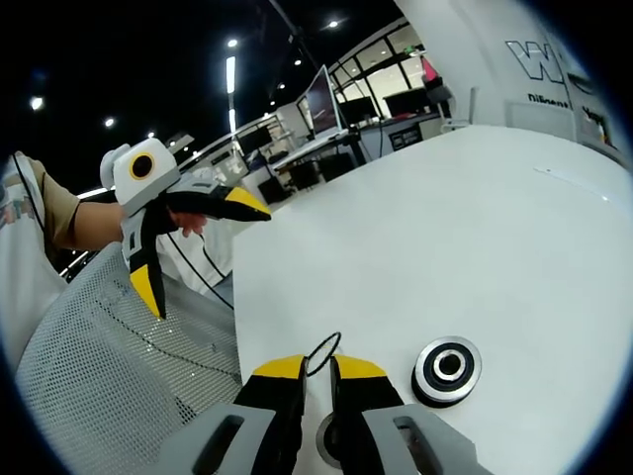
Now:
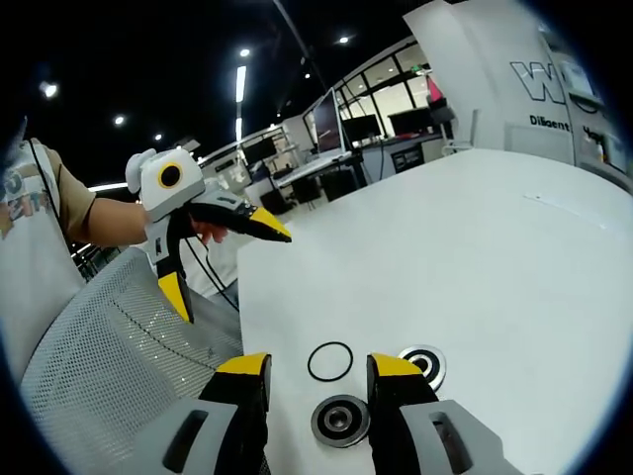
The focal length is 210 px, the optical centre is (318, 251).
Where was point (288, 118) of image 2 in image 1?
[281, 106]
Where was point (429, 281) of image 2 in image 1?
[444, 259]
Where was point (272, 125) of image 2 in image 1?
[266, 114]
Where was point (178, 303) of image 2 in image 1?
[148, 297]
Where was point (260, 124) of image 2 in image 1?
[254, 113]
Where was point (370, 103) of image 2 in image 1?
[364, 86]
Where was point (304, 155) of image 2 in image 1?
[300, 142]
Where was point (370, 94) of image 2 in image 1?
[364, 77]
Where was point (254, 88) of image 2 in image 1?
[245, 78]
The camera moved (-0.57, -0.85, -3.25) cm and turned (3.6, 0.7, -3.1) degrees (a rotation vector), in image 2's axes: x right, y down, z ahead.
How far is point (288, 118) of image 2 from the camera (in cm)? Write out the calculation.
Same point in image 1: (281, 106)
Lens distortion: too large to triangulate
Depth ≈ 378.5 cm
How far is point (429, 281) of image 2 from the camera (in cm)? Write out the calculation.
Same point in image 1: (444, 259)
Lens distortion: too large to triangulate
Depth ≈ 21.1 cm
